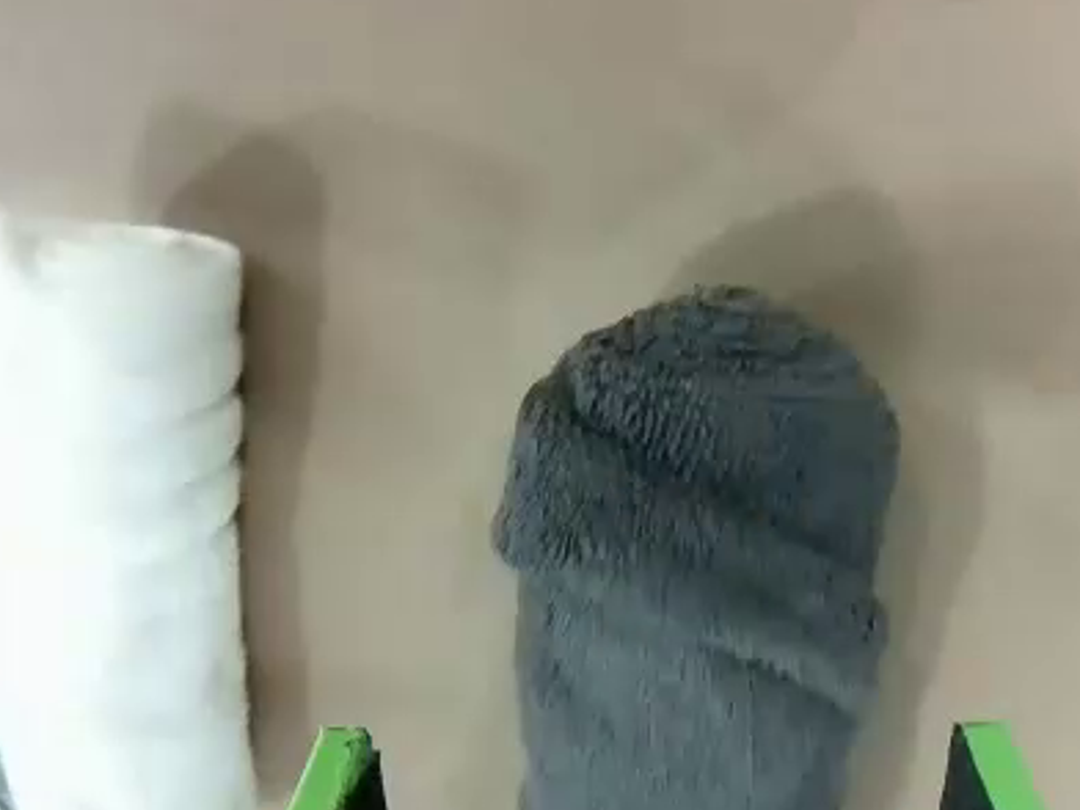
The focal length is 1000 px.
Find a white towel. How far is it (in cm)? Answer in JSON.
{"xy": [103, 329], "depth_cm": 21.4}
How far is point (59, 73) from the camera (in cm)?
26.8
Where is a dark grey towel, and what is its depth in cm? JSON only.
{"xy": [701, 461], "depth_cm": 16.5}
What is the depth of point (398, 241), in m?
0.24
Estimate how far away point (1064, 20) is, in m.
0.18
